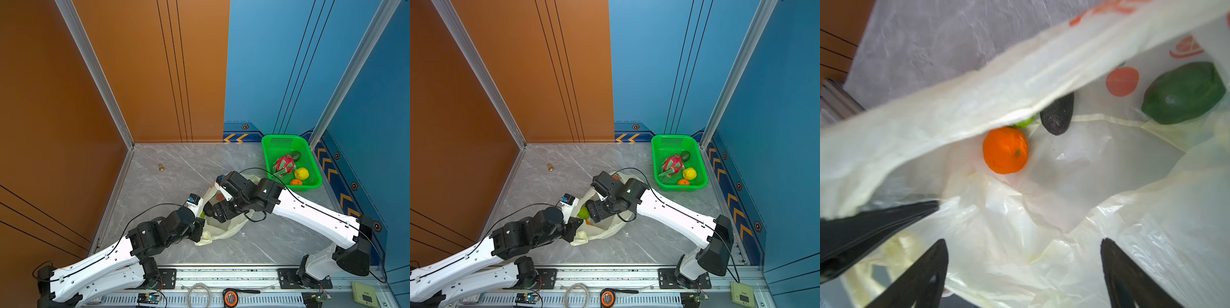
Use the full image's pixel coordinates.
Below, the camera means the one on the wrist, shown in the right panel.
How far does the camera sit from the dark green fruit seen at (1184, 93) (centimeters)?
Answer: approximately 18.9 cm
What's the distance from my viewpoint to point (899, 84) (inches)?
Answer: approximately 14.9 in
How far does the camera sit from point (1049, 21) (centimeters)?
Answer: approximately 28.2 cm
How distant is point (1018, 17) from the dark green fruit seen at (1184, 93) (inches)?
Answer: approximately 10.6 in
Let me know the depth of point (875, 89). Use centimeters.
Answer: approximately 40.0 cm
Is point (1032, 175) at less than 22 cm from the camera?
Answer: no
